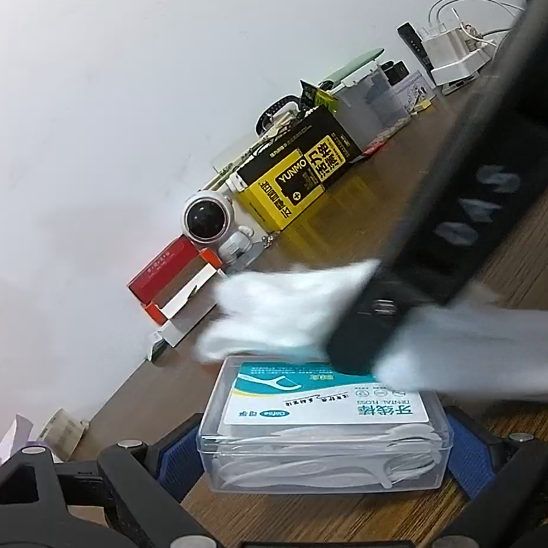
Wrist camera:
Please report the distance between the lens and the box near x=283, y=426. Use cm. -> 12.3 cm
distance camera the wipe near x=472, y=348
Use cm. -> 13.6 cm
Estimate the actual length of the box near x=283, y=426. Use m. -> 0.072 m
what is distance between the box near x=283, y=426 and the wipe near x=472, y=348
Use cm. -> 6.3 cm
